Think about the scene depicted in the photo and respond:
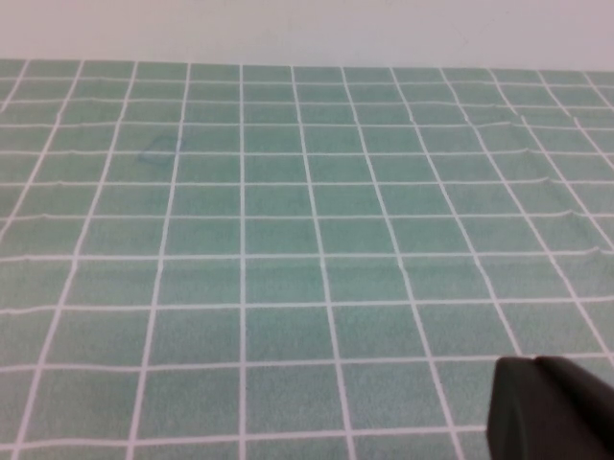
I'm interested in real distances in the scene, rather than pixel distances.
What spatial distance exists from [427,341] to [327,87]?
29.8 centimetres

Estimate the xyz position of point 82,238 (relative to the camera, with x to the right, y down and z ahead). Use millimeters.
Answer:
(-133, 1, 359)

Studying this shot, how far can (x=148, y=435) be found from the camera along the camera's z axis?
10.30 inches

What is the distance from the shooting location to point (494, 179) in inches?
17.35

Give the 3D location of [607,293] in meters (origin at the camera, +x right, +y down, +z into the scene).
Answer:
(0.186, 0.035, 0.354)

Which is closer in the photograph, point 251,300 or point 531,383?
point 531,383

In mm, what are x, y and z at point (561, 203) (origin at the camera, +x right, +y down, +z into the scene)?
(189, -24, 422)

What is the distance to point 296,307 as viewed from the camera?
0.328 m

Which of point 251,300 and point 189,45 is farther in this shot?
point 189,45

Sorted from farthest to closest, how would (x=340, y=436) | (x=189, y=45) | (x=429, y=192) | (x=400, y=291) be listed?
(x=189, y=45) > (x=429, y=192) > (x=400, y=291) > (x=340, y=436)

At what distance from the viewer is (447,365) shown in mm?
304

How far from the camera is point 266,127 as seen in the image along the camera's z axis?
47.5cm

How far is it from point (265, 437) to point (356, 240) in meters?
0.152

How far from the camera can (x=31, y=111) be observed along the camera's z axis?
47.0 centimetres

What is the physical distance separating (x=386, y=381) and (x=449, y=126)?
0.276 meters

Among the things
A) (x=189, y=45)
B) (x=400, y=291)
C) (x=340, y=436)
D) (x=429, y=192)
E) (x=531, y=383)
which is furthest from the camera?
(x=189, y=45)

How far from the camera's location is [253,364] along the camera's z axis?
0.295 metres

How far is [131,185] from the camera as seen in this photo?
0.404m

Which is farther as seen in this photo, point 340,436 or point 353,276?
point 353,276

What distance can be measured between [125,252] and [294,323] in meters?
0.114

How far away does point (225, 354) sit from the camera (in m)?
0.299

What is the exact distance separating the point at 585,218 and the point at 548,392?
355 mm

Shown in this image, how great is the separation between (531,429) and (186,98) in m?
0.463
